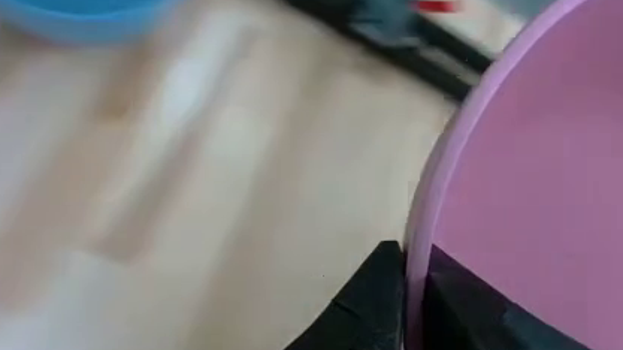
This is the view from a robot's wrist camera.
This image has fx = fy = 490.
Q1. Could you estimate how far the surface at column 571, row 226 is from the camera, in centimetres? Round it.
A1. Estimated at 14 cm.

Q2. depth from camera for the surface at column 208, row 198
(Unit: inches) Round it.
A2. It's about 14 in away.

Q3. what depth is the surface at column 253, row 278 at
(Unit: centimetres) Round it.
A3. About 35 cm.

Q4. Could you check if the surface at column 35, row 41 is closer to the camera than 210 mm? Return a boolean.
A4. False

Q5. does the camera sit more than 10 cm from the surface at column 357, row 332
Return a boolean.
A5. False

